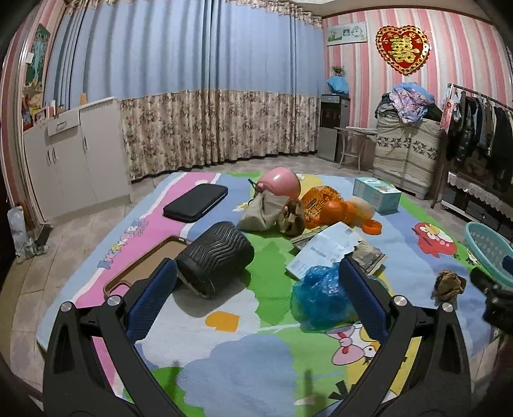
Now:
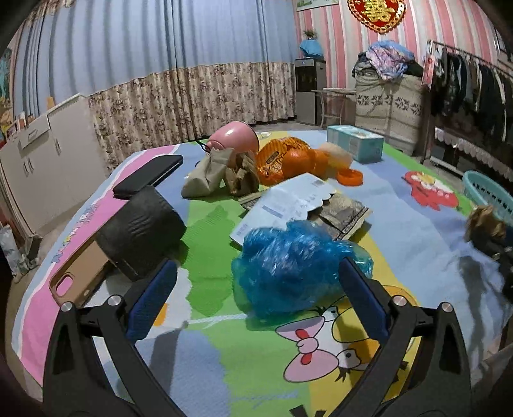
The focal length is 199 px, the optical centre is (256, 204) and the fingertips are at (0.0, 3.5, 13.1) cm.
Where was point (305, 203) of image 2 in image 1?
[342, 248]
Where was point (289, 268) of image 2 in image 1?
[339, 292]
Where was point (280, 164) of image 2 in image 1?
[317, 210]
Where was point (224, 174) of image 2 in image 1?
[278, 216]
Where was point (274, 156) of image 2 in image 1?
[313, 202]
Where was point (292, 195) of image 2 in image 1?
[332, 241]
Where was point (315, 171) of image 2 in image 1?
[346, 220]
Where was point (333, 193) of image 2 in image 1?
[359, 240]
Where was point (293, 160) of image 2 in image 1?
[330, 210]
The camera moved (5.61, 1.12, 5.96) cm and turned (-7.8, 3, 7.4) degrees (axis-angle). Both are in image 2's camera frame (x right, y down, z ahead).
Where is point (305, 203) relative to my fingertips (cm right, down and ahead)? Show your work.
Same point in image 1: (342, 248)
Lens distortion: too large to triangulate
Depth by eye ~ 18.5 cm
Right of the camera = (x - centre x) * depth / focal length = (305 - 256) * 18.5 / 199 = 4.6 cm
Down from the camera = (y - centre y) * depth / focal length = (203 - 204) * 18.5 / 199 = -0.1 cm
From the fingertips = (right, down, depth) - fingertips = (4.6, -0.1, 18.5) - (0.0, 3.5, 13.1) = (4.6, -3.6, 5.4) cm
Between the fingers? no
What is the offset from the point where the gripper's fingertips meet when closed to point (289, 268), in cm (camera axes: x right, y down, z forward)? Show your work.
Same point in image 1: (339, 292)
Lens distortion: too large to triangulate
Depth by eye ~ 10.1 cm
Right of the camera ~ 1.8 cm
Down from the camera ~ 3.4 cm
From the fingertips = (right, down, depth) - fingertips = (1.8, 3.4, 10.1) - (0.0, 3.5, 13.1) = (1.8, -0.1, -3.0) cm
Between the fingers? maybe
